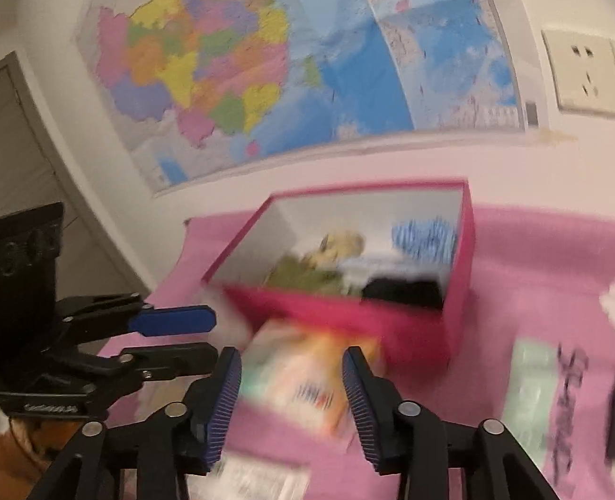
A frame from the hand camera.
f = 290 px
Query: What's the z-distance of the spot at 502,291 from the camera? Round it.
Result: The spot at 502,291 sits 26 centimetres from the camera.
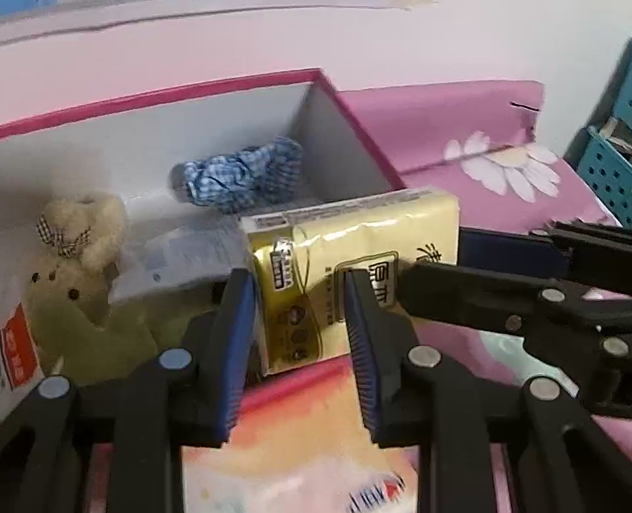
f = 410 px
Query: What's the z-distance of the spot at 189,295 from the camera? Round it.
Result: The spot at 189,295 sits 20 centimetres from the camera.
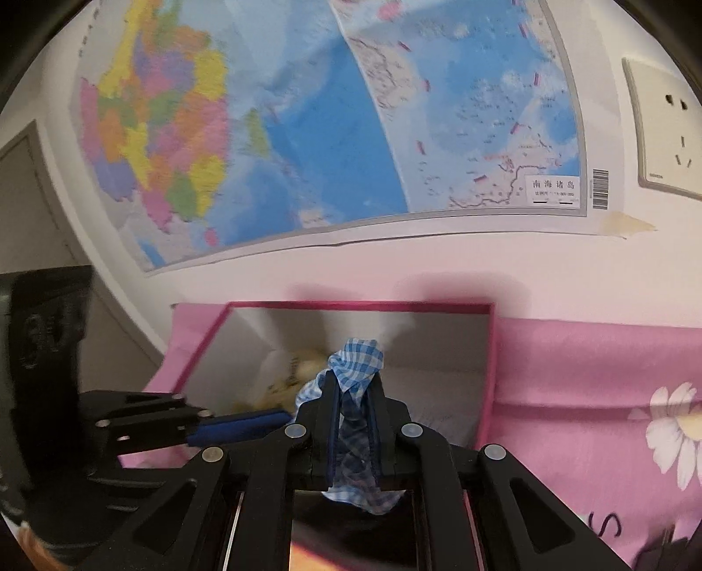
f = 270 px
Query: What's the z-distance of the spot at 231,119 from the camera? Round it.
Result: The spot at 231,119 sits 18 centimetres from the camera.
